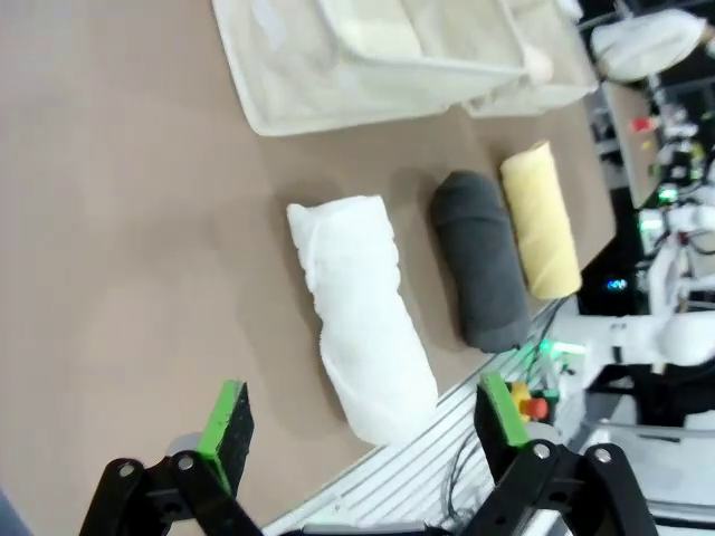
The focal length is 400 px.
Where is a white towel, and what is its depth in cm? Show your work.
Location: (373, 356)
Endpoints: (322, 330), (404, 306)
Size in the image = sqrt((404 - 322)^2 + (330 - 306)^2) = 85 px
Real size: about 7.0 cm
Distance = focal length * real size / size in the image = 400 * 7.0 / 85 = 32.9 cm
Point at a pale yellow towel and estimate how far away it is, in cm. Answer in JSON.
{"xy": [544, 239], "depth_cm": 51.7}
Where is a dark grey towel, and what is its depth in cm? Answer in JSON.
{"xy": [470, 218], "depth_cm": 40.2}
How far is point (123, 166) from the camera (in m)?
0.26
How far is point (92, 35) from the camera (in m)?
0.24
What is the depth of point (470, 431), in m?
0.70
